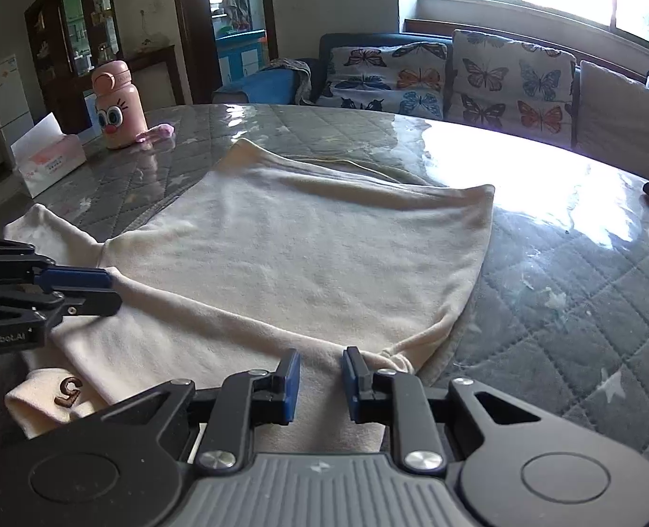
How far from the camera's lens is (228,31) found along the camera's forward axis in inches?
123.59

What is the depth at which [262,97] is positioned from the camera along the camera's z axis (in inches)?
55.42

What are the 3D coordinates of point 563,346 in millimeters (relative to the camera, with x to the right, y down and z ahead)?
(146, 49, 174)

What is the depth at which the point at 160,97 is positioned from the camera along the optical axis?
100.89 inches

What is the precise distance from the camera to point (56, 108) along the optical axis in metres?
3.041

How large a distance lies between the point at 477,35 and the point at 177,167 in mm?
1571

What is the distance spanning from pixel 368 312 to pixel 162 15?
2.984 metres

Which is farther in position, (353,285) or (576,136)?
(576,136)

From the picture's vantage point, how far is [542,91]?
1.218 meters

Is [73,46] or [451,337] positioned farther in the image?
[73,46]

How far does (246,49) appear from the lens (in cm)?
302.0

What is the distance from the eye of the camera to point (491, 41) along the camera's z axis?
1246mm

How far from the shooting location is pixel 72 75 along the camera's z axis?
3.056 meters

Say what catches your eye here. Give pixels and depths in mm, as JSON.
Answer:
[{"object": "tissue box", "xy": [48, 154], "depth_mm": 415}, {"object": "pink bottle", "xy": [119, 106], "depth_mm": 462}, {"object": "cream long-sleeved shirt", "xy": [320, 253], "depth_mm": 255}]

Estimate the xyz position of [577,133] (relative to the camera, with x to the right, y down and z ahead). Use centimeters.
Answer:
(116.6, -60.6, 122.9)

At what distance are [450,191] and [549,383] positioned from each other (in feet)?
0.620

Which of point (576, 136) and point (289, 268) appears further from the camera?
point (576, 136)

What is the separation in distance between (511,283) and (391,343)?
10.3cm
